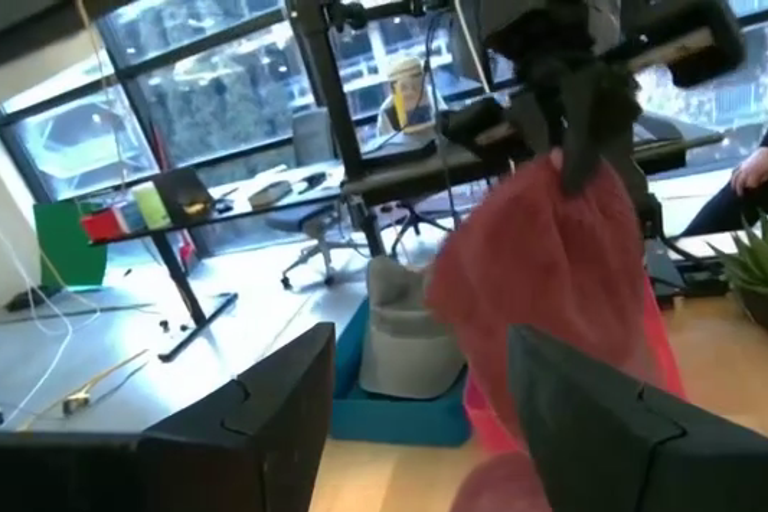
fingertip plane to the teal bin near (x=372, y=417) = 0.316 m
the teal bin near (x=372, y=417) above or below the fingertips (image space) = below
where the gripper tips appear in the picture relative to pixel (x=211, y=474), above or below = above
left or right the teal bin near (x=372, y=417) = left
